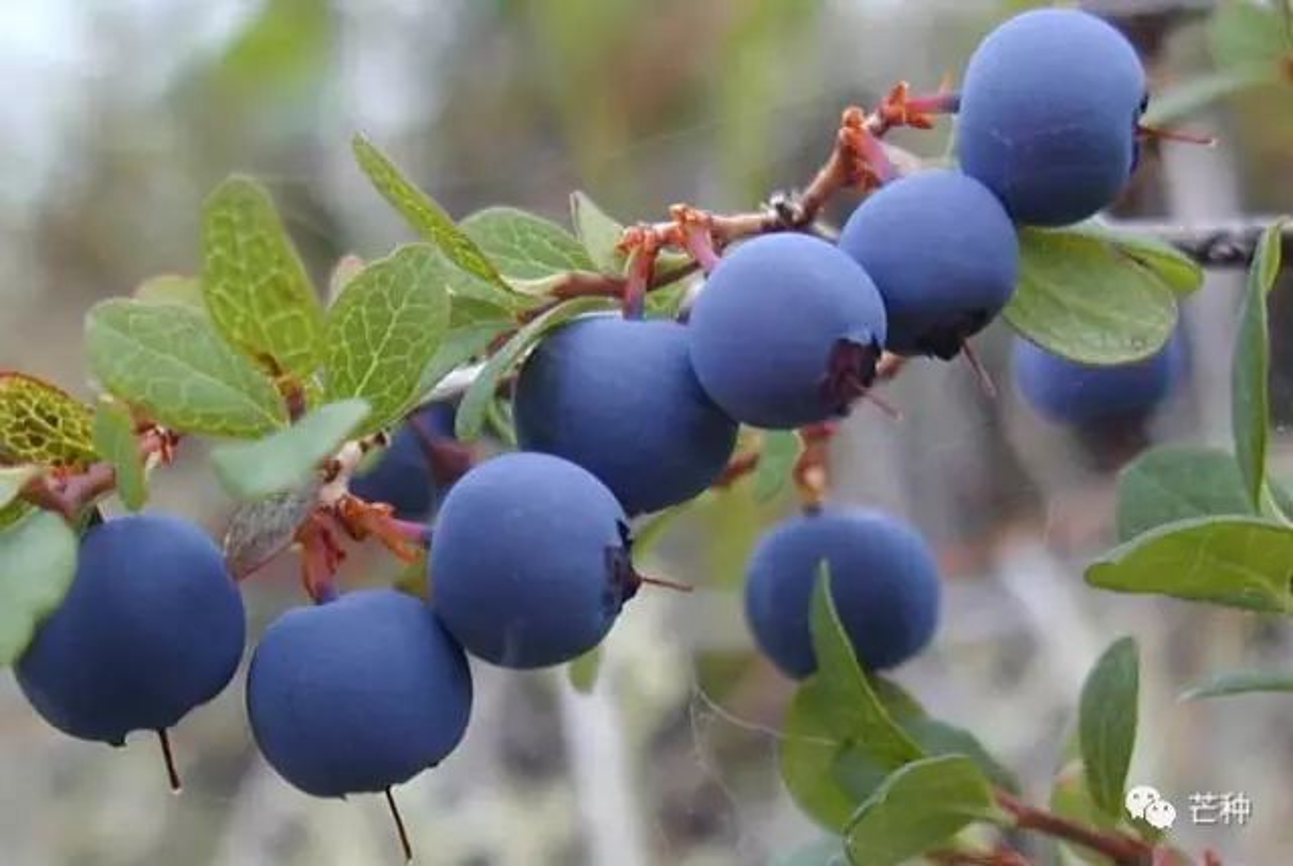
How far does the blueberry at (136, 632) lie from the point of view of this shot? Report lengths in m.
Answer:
0.125 m
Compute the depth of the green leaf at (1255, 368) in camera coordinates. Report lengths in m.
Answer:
0.133 m
